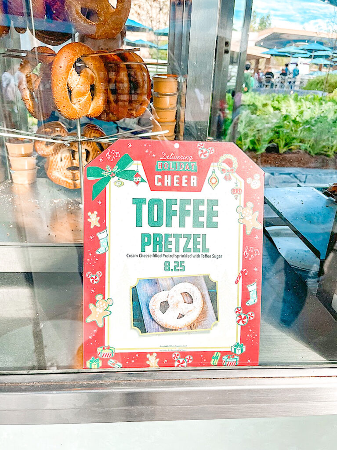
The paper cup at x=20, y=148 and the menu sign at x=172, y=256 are 55.1 cm apart.
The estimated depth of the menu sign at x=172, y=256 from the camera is 66.2 cm.
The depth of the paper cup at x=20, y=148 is 105.9 cm.
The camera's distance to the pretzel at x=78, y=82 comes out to 87.5 cm.
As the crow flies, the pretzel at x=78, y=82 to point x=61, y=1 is 13.3 cm.
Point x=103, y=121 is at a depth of 96.8 cm.
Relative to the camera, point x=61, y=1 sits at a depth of 83.3 cm.
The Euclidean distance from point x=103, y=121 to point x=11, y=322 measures 42.2 cm.
